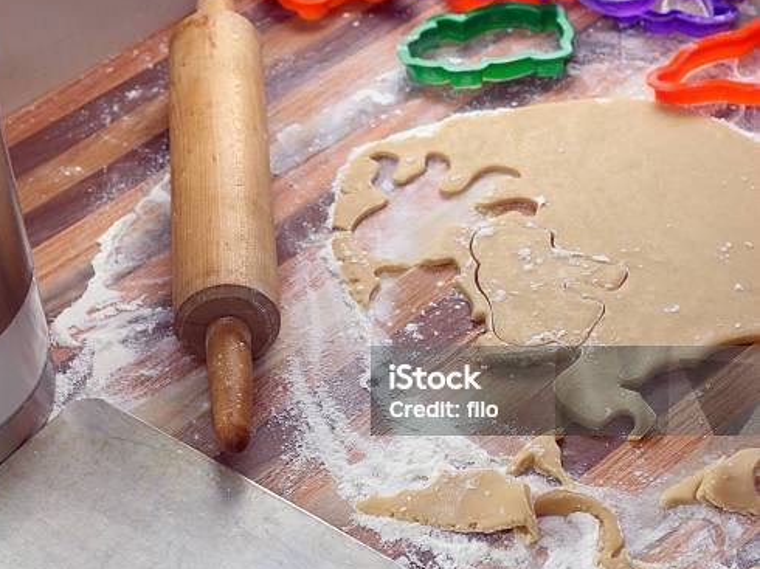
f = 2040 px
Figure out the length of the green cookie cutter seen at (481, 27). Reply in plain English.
The longest measurement of the green cookie cutter seen at (481, 27) is around 9.9 cm.
